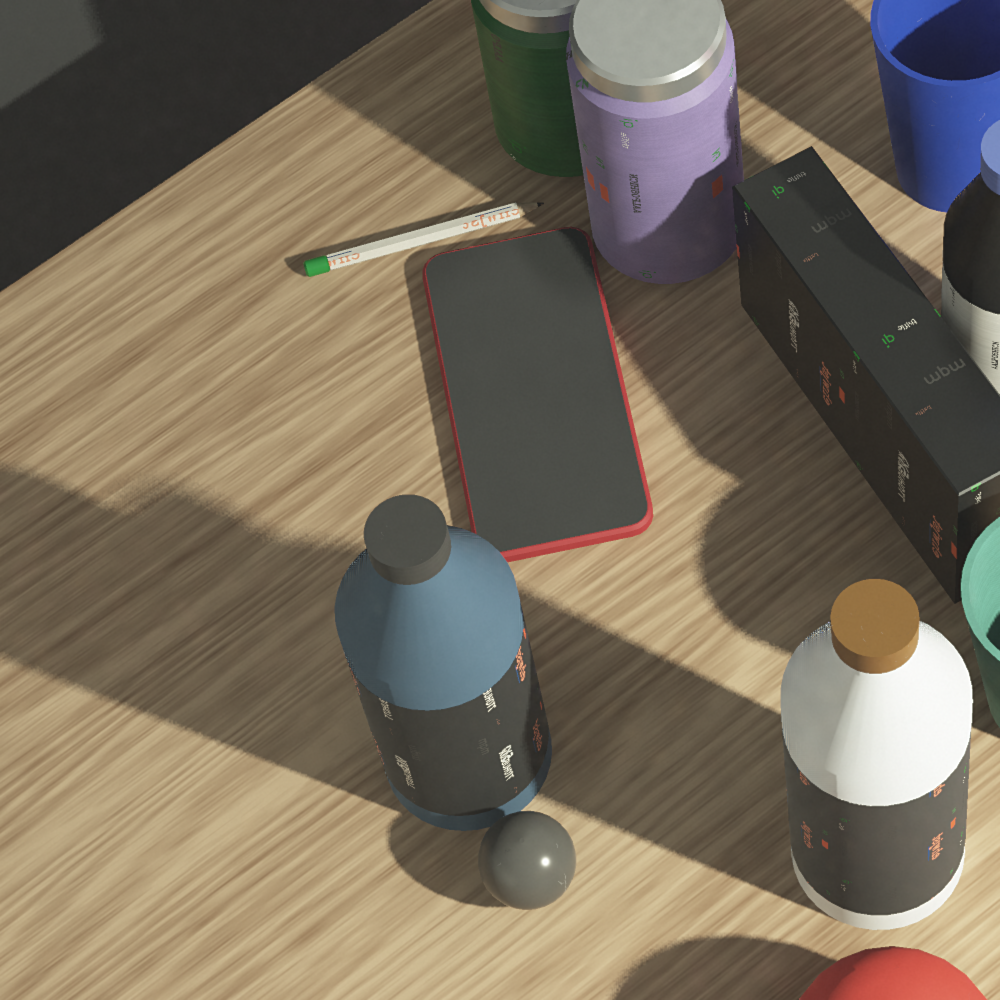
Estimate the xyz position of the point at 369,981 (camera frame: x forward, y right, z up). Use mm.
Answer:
(1209, -52, -190)

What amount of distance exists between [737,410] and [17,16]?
0.45 metres

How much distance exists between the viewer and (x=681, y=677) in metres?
1.26

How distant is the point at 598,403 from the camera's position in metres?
1.32

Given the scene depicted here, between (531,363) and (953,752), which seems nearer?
(953,752)

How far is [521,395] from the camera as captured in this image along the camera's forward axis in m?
1.33

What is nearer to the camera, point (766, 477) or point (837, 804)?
point (837, 804)

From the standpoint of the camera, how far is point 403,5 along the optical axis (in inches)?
67.65

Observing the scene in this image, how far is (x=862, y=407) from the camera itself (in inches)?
49.11

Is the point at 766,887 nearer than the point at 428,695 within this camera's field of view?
No

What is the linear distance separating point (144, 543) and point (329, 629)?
0.09 meters

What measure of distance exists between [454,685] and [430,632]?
0.03 metres

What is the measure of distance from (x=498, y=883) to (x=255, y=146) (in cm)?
40.3

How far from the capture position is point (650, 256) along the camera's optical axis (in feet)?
4.37

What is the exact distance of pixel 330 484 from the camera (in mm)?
1324

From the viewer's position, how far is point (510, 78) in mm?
1332

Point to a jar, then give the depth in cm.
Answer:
(657, 133), 125.4 cm

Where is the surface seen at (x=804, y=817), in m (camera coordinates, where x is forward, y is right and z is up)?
(1.138, 0.113, -0.118)

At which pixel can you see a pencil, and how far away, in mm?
[417,238], 1375 mm
